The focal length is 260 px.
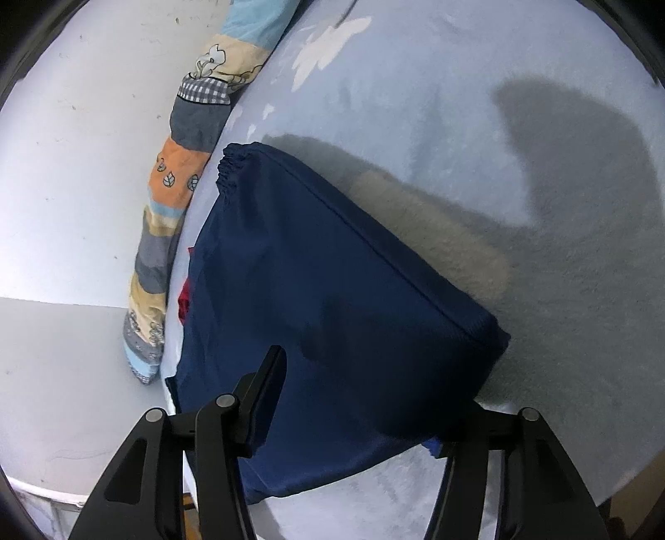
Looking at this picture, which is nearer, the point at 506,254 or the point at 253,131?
the point at 506,254

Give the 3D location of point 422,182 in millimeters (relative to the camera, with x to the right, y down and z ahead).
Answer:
(40, -49, 110)

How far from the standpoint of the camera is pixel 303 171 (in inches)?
5.89

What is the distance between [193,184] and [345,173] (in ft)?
1.81

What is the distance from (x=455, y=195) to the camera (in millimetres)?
98

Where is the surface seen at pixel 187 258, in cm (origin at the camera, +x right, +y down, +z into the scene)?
(-33.8, -6.2, 50.0)

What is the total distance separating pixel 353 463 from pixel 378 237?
105 mm

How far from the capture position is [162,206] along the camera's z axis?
20.16 inches

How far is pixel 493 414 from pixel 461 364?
0.02 meters

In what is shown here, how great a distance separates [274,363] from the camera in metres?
0.10

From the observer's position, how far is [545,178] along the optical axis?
0.226ft

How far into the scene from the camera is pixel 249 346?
0.18 meters

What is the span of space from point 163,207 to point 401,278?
66.0 cm

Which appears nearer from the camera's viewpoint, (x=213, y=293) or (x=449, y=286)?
(x=449, y=286)

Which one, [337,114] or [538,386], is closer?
[538,386]

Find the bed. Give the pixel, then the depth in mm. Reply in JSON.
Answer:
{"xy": [499, 125], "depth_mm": 80}

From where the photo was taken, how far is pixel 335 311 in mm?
117

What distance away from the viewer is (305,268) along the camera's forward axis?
0.14m
